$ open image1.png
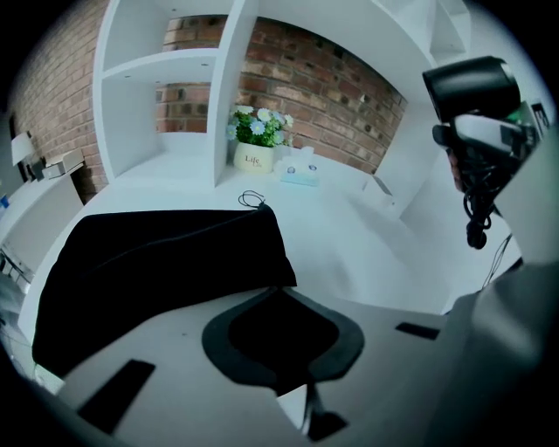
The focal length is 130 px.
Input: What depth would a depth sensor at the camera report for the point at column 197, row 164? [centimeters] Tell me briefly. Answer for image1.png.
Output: Roughly 31.3 cm.
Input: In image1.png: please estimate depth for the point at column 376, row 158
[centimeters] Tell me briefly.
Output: Roughly 58.4 cm from the viewpoint.
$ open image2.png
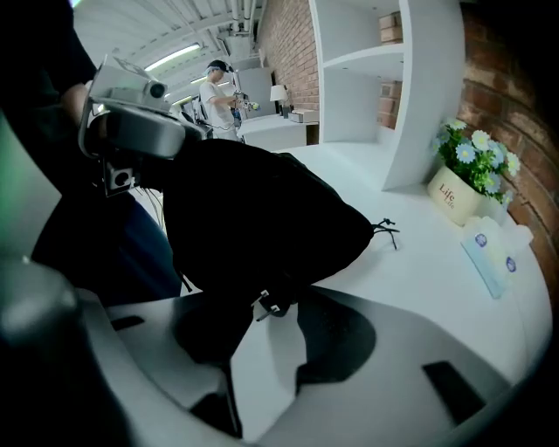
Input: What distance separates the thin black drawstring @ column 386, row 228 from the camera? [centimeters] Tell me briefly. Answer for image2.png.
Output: Maybe 16.4 cm.
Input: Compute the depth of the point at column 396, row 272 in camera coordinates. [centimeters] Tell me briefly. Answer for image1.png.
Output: Roughly 22.0 cm from the viewpoint.
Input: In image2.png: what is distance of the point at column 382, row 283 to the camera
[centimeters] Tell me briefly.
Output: I'd say 12.2 cm.
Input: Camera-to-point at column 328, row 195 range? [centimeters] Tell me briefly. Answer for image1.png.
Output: Depth: 38.7 cm.
